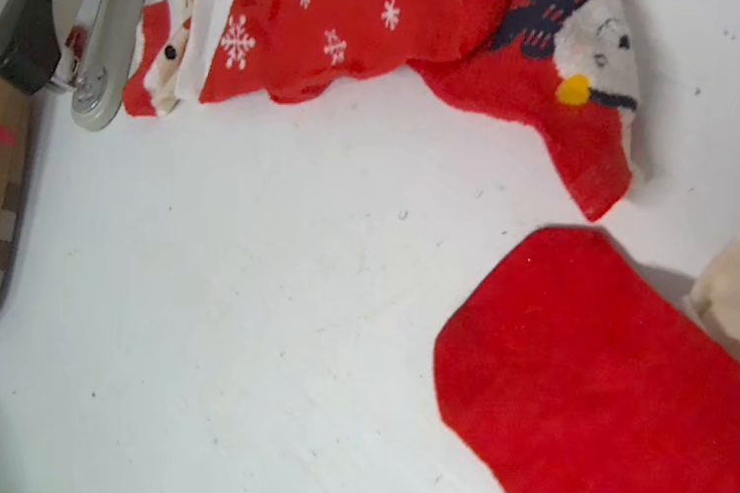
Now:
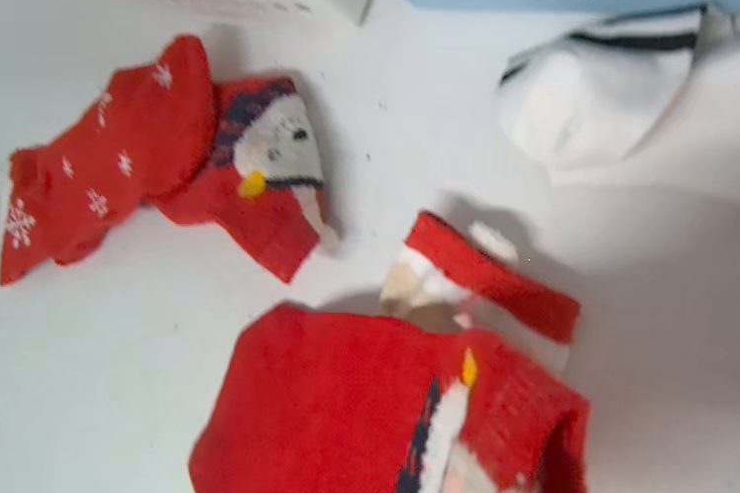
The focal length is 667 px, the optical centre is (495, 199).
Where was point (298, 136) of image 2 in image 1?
[623, 43]
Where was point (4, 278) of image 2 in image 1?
[206, 96]
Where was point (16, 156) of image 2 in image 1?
out of view
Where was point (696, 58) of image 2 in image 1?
out of view
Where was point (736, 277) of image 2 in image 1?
out of view
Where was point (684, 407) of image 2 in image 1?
out of view
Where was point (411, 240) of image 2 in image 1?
out of view
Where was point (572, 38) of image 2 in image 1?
out of view
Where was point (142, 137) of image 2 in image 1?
out of view
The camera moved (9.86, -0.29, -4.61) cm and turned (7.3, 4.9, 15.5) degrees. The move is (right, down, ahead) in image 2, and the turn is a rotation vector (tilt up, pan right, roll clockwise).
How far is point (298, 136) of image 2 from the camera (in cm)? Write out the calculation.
In image 1: (623, 43)
Lens distortion: small, but non-square pixels can throw off triangulation
Depth ≈ 28.6 cm
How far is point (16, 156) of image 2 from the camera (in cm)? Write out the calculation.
In image 1: out of view, so can't triangulate
Depth ≈ 39.4 cm
